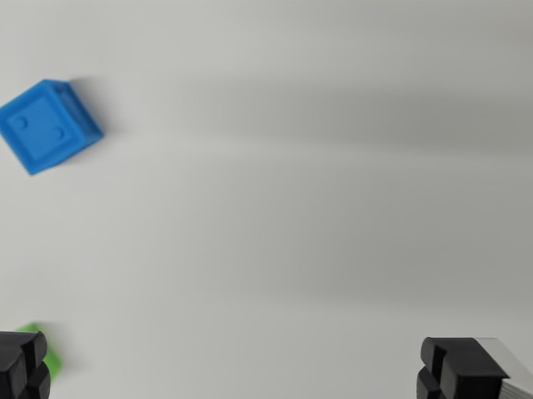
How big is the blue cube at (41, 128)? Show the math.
Physical size ≈ 6.6 cm
Edge pixels: (12, 148), (80, 103)
Size in the image = √((80 - 12)² + (148 - 103)²) = 82 px
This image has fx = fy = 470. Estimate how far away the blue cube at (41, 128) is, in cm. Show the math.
Depth = focal length · physical size / size in the image = 470 · 6.6 / 82 = 37.8 cm
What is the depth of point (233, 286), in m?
0.441
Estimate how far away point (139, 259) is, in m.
0.433
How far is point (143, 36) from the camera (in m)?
0.392
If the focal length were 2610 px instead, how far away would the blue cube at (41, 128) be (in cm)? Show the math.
Depth = focal length · physical size / size in the image = 2610 · 6.6 / 82 = 210.1 cm
